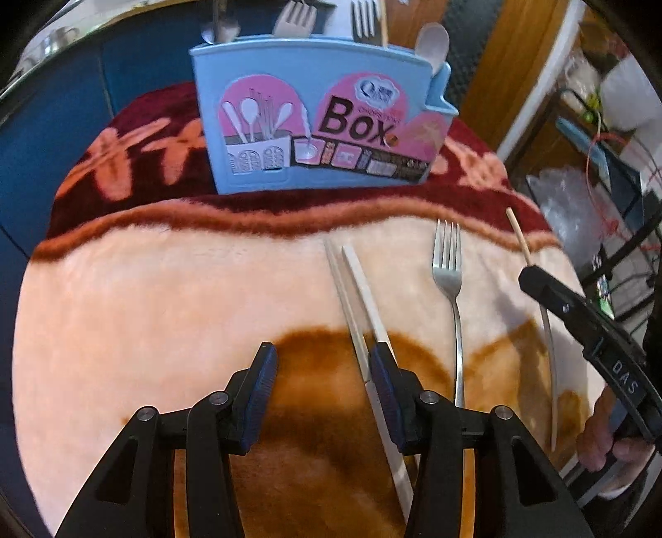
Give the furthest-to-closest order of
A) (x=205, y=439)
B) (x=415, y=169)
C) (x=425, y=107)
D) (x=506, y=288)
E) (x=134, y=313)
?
(x=415, y=169) > (x=506, y=288) > (x=425, y=107) > (x=134, y=313) > (x=205, y=439)

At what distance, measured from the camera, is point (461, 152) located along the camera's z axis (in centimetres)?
26.0

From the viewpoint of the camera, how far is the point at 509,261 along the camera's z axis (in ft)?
0.589

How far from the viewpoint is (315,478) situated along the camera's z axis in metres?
0.096

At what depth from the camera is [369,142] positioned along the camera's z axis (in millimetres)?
158

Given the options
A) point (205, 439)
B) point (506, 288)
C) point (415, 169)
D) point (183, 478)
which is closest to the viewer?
point (205, 439)

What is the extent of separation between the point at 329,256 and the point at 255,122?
96 millimetres

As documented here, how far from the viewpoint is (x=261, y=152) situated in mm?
149

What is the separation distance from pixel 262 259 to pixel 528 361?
0.655 feet

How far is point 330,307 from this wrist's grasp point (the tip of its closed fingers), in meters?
0.023

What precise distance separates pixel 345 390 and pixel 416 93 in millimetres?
185

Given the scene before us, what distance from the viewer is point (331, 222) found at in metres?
0.166

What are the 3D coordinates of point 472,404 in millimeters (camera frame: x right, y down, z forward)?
(86, 71, 120)

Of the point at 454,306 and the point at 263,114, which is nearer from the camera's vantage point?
the point at 263,114

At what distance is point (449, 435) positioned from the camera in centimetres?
5.8

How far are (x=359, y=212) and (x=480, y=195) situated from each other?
0.479 ft

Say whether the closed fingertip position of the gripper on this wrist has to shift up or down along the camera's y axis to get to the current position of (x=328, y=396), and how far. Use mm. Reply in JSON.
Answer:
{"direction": "down", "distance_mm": 20}

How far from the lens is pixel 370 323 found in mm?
135

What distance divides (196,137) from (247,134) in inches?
4.56

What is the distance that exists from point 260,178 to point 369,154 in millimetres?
80

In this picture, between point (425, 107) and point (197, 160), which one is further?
point (197, 160)

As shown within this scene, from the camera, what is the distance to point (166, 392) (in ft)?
0.340

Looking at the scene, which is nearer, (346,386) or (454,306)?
(346,386)

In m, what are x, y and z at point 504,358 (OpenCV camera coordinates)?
(0.121, 0.051, 0.137)

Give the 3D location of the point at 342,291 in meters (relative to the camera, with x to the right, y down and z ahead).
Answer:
(0.010, 0.005, 0.144)

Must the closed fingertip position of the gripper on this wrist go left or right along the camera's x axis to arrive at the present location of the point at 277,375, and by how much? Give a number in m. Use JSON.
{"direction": "left", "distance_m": 0.023}

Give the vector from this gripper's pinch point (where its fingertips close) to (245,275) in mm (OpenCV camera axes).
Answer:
(-45, -39, 9)
